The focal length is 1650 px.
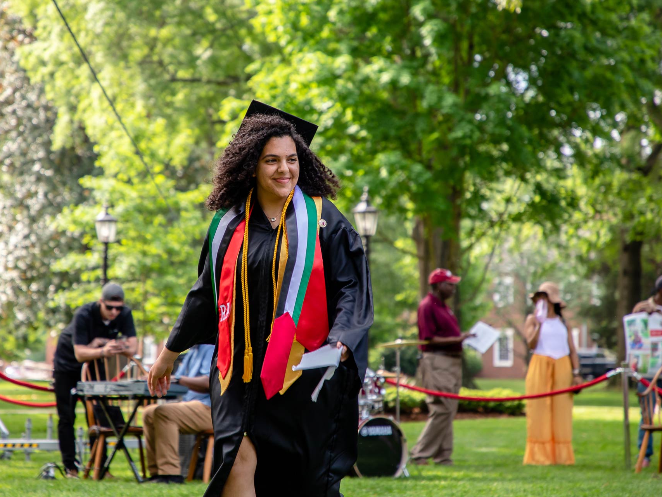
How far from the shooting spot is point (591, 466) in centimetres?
1862

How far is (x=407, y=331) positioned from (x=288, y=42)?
44698 millimetres

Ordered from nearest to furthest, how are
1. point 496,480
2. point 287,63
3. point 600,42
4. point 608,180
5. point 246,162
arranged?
point 246,162 < point 496,480 < point 600,42 < point 287,63 < point 608,180

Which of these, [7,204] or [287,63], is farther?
[7,204]

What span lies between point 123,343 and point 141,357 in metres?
8.02

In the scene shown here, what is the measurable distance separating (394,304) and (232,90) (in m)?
26.1

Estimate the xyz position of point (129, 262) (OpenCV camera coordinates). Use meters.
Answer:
(-4.46, 0.31, 36.52)

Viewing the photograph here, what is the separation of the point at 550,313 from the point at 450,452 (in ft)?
6.55

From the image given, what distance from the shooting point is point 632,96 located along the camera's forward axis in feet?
105

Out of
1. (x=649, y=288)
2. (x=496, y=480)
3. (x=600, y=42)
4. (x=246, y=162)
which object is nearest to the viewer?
(x=246, y=162)

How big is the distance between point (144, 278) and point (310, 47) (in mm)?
8374

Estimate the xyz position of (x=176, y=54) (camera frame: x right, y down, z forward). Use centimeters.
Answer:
(-403, -504, 4300)

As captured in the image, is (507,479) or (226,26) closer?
(507,479)

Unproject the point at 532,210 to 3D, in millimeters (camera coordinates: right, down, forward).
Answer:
(4241, -805, 34822)

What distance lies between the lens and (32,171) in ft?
163

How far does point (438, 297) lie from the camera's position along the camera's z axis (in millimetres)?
19262

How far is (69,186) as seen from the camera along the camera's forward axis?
4962 centimetres

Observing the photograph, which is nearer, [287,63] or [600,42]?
[600,42]

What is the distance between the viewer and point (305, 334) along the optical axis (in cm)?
674

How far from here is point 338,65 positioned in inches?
1181

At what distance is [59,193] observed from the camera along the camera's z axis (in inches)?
1950

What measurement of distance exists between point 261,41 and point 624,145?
974 cm

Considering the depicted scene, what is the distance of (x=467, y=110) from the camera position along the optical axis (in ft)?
100
